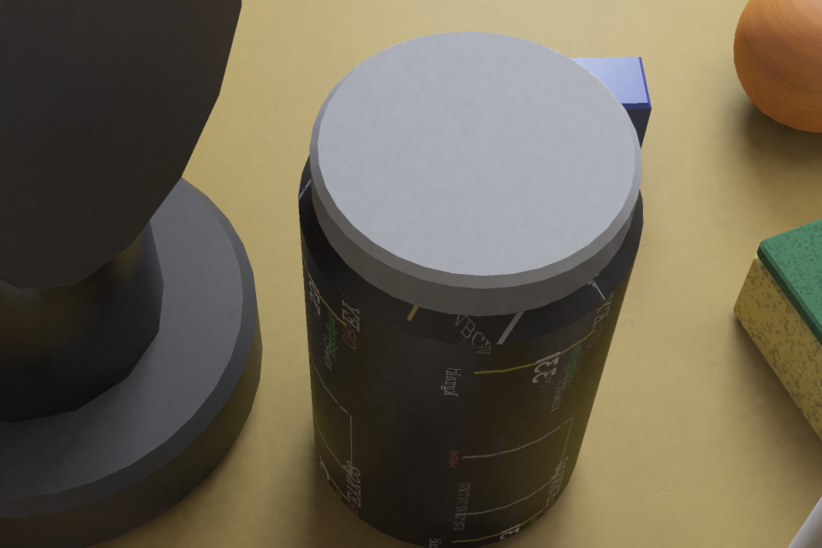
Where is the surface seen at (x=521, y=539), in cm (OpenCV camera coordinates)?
(3.4, 8.1, 40.2)

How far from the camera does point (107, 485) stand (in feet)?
1.222

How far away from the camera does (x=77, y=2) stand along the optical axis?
25.6 cm

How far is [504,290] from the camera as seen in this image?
287mm

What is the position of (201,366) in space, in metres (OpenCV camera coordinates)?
(-0.063, 0.027, 0.393)

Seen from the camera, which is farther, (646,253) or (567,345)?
(646,253)

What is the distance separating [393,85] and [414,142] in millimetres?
19

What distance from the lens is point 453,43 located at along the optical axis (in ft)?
1.064

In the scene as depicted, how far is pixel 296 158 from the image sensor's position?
0.485 metres

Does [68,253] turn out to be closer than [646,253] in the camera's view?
Yes

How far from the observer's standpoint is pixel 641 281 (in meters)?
0.458

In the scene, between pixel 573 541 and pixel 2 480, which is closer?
pixel 2 480

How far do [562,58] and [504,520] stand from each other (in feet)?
0.455

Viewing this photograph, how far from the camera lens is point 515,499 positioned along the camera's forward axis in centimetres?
37.4

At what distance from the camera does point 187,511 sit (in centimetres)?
40.4

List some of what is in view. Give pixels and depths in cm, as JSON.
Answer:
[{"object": "jar", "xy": [463, 279], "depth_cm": 28.5}]

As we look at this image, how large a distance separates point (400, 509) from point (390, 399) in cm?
6.1

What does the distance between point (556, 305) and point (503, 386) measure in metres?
0.027
